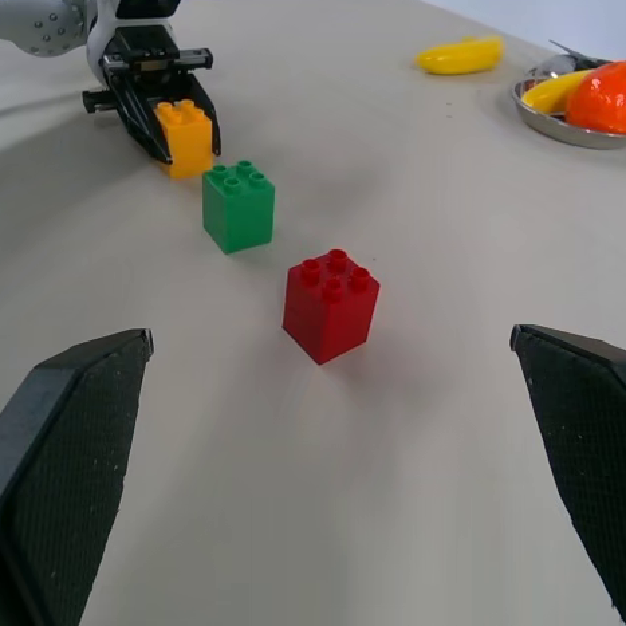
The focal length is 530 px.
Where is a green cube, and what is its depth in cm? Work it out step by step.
Pixel: (239, 197)
Endpoints: (238, 164), (238, 249)
Size in the image = 249 - 164 = 85 px
Real size ~ 4.9 cm
Depth = focal length * real size / size in the image = 530 * 4.9 / 85 = 30.6 cm
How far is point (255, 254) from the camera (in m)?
0.310
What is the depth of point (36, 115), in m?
0.413
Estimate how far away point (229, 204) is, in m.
0.288
